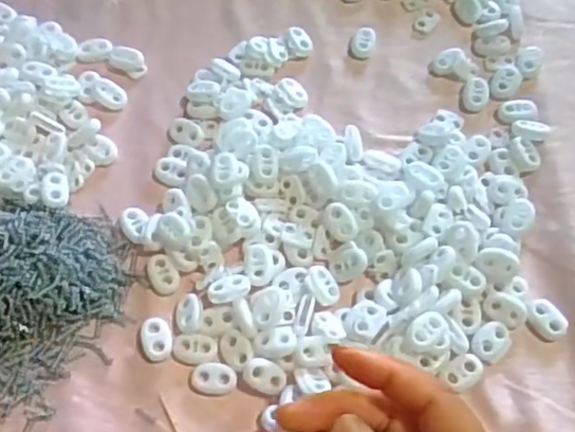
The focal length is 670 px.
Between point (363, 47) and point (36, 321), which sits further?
point (363, 47)

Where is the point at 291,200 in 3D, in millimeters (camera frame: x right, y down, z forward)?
(2, -9, 381)

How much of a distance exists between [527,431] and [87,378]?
0.714 ft

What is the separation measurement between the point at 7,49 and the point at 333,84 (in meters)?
0.203

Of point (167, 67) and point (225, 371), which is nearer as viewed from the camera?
point (225, 371)

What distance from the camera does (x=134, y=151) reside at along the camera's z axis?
1.306 ft

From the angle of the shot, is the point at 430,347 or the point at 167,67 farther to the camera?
the point at 167,67

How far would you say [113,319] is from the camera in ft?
1.143

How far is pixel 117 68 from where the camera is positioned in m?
0.421

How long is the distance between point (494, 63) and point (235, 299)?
0.737ft

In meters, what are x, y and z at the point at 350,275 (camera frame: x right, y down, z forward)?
(0.033, 0.032, 0.356)

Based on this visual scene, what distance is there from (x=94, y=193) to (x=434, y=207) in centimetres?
19.3

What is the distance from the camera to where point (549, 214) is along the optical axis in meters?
0.378

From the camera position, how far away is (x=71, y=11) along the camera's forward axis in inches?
17.52

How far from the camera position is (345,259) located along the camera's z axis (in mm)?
357

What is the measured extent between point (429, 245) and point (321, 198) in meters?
0.064

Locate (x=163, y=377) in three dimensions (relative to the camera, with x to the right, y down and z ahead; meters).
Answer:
(-0.062, 0.081, 0.335)

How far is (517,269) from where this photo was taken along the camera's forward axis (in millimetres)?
357

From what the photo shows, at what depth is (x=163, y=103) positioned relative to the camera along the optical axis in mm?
415

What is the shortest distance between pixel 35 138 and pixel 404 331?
0.776ft

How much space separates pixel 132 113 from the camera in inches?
16.16

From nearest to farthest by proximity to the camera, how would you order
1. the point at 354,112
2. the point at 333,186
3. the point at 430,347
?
the point at 430,347 < the point at 333,186 < the point at 354,112

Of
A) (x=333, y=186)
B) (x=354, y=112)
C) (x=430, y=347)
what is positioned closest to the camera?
(x=430, y=347)
